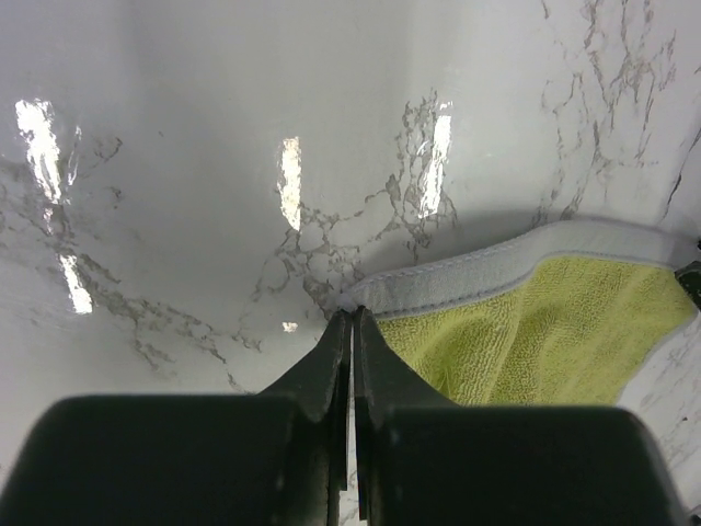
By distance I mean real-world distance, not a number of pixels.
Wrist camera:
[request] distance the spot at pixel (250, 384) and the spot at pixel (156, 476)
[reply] Close to 12.4 cm.
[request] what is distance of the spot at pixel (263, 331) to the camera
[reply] Estimated at 14.3 cm.
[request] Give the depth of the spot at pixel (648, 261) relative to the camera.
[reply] 21.8 cm or so.
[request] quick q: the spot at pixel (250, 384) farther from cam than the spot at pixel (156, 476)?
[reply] Yes
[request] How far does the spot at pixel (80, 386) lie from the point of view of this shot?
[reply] The camera is 12.4 cm from the spot at pixel (80, 386).
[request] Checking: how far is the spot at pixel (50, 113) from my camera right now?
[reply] It's 9.3 cm away.
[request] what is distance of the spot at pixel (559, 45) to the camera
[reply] It's roughly 14.2 cm from the lens.
